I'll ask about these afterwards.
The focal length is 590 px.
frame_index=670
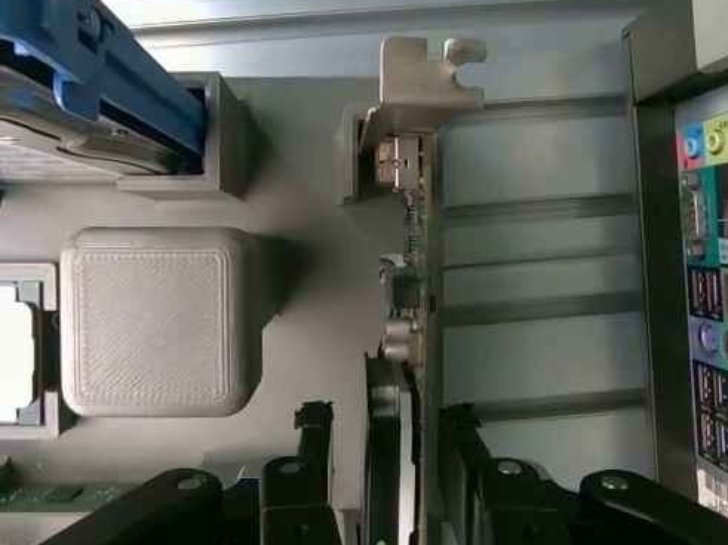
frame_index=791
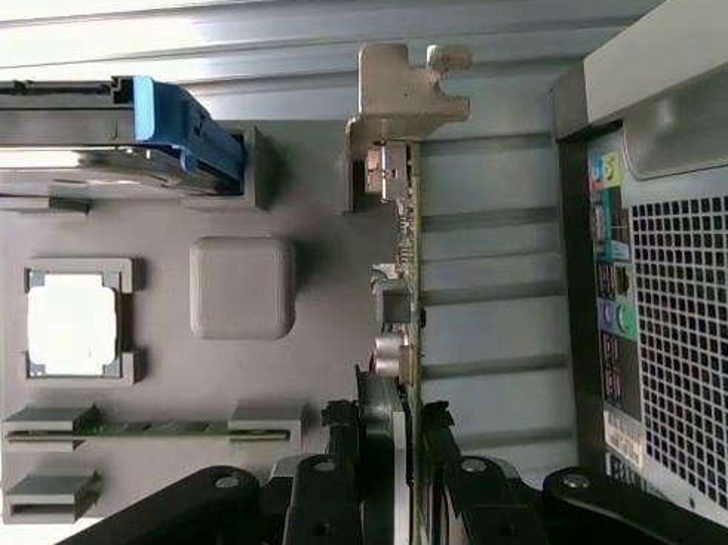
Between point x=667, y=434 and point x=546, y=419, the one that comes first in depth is point x=667, y=434.
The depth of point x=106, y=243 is 0.300 m.
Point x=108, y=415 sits 0.305 m from the camera.
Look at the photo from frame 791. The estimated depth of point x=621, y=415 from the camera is 0.284 m.
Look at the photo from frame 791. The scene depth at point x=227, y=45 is 0.303 m.
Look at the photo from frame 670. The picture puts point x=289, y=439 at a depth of 0.230 m.
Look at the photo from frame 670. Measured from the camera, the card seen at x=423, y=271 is 0.151 m away.
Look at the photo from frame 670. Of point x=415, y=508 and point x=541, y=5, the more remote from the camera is point x=541, y=5.
